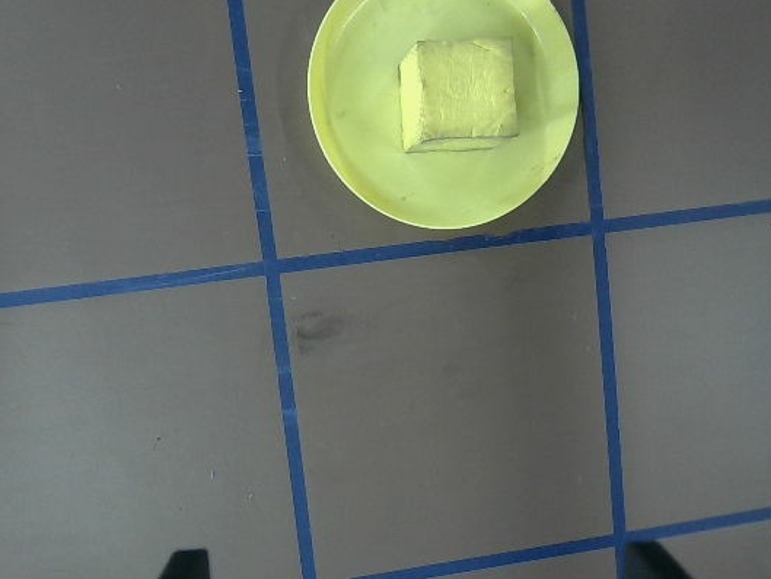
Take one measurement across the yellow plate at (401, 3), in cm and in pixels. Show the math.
Real span: about 18.3 cm
Edge pixels: (308, 94), (577, 94)
Apparent span = 577 - 308 = 269 px
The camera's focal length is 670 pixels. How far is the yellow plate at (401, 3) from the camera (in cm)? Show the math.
Distance = focal length * real span / apparent span = 670 * 18.3 / 269 = 45.6 cm
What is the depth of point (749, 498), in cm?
52.4
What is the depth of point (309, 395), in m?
0.479
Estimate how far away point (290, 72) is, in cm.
45.4
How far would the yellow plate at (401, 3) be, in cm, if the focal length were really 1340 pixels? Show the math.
Distance = focal length * real span / apparent span = 1340 * 18.3 / 269 = 91.2 cm
